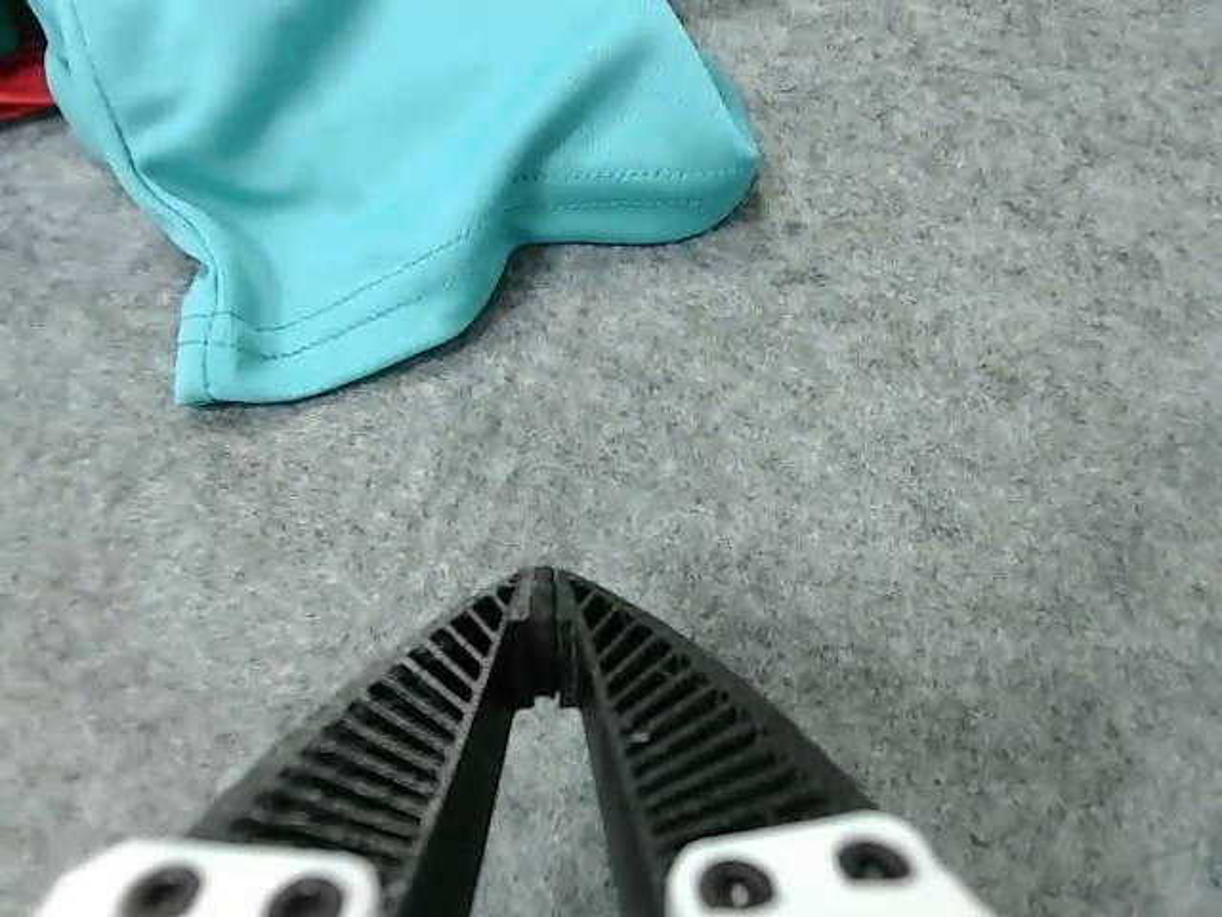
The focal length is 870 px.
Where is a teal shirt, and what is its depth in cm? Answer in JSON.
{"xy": [422, 153], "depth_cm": 19.4}
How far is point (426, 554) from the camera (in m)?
0.177
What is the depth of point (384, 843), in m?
0.080
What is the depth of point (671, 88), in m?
0.182
